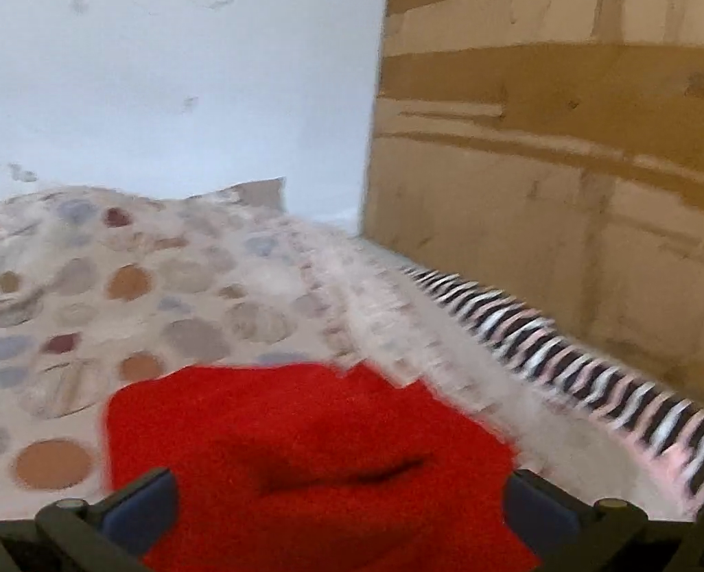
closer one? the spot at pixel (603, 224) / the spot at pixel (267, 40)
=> The nearer one is the spot at pixel (603, 224).
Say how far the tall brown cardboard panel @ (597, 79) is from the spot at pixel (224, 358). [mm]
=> The distance is about 853 mm.
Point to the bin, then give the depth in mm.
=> I can't tell, because I don't see any bin.
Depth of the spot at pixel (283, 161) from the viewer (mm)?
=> I'd say 1544 mm.
